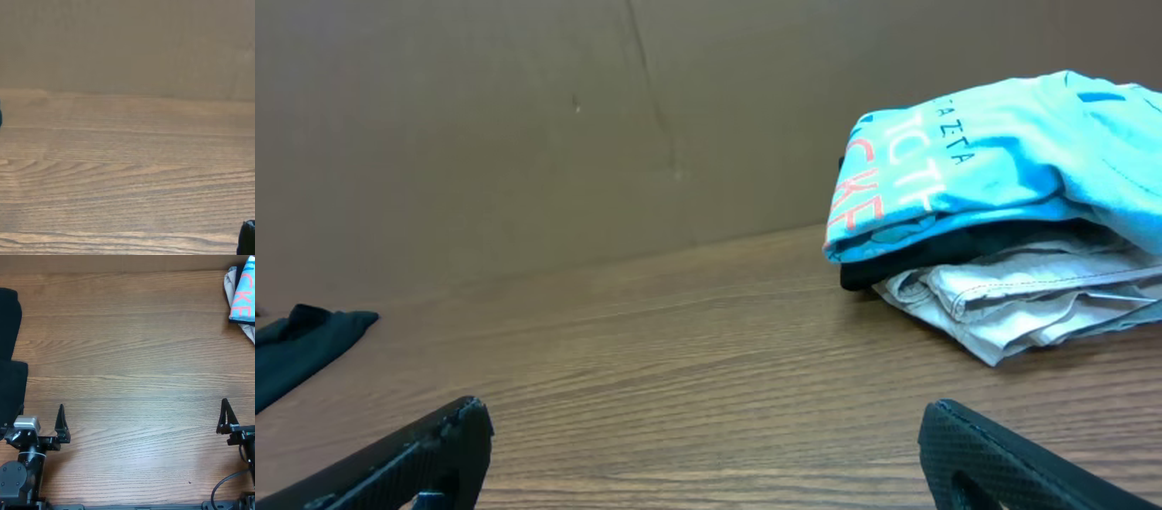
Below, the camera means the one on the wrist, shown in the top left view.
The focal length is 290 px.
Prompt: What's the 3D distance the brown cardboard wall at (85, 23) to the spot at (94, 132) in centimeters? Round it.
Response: 21 cm

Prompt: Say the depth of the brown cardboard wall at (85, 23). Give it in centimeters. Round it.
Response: 53 cm

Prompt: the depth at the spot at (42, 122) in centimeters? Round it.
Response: 48 cm

